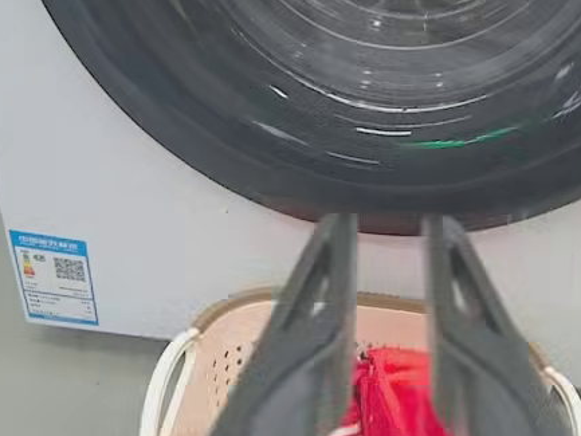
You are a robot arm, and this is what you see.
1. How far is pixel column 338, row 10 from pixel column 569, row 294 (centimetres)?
That's roughly 30.9 centimetres.
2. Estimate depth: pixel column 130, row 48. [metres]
0.434 metres.
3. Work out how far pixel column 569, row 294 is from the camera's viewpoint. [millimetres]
Roughly 539 millimetres.
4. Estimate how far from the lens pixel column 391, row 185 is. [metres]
Estimated at 0.452 metres.
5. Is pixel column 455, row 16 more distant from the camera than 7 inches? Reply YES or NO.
YES
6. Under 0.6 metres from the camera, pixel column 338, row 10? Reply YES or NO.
YES
